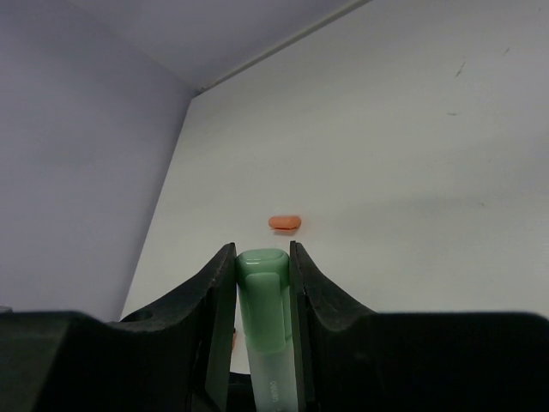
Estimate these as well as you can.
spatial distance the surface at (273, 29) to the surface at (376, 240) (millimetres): 516
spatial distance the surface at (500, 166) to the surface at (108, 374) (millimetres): 339
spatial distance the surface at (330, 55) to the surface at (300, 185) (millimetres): 227
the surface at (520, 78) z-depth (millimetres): 312
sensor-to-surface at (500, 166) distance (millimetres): 295
